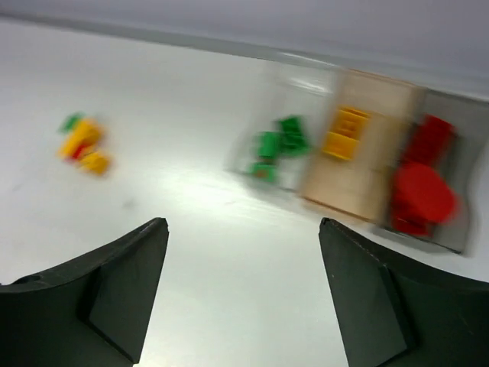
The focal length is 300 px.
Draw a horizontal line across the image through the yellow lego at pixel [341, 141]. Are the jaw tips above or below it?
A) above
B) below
B
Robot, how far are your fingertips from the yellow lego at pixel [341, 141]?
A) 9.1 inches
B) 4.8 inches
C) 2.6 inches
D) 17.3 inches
A
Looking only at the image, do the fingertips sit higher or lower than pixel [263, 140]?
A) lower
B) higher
A
